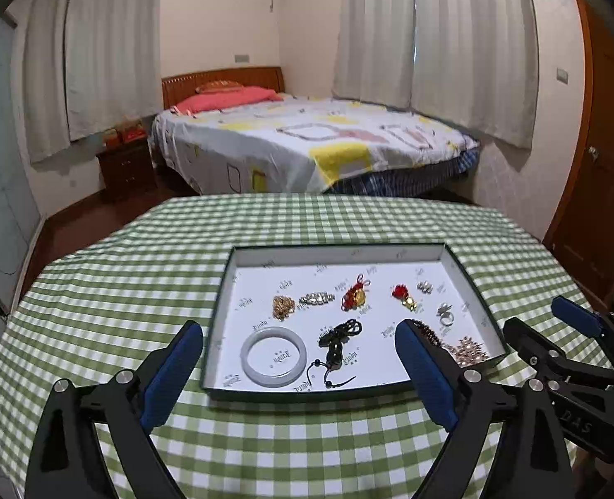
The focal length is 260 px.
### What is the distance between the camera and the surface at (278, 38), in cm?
Depth: 217.4 cm.

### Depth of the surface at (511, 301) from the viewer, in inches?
Close to 11.9 in.

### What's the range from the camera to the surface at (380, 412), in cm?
The surface at (380, 412) sits about 20.1 cm away.

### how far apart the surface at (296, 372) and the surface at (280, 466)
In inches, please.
Looks like 3.8 in.

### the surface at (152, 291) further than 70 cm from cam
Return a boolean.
false

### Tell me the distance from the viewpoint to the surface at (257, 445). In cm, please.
17.4 cm, roughly.

